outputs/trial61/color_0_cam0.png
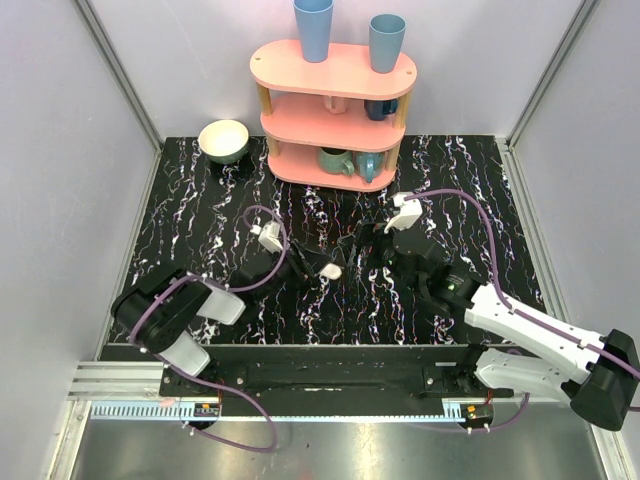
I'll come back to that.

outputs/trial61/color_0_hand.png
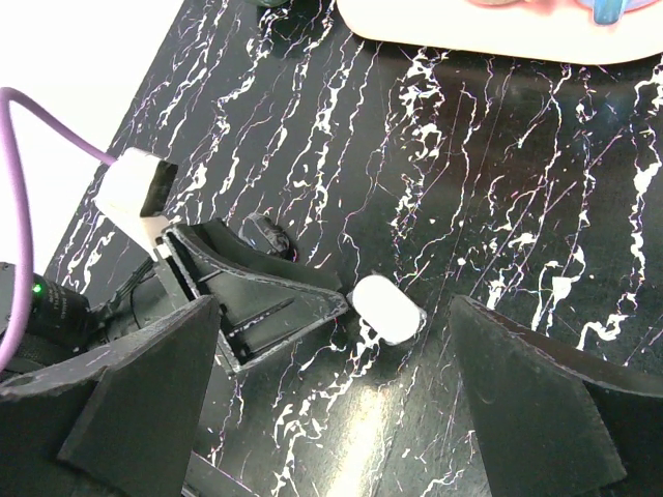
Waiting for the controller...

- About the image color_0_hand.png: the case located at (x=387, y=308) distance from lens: 14 inches
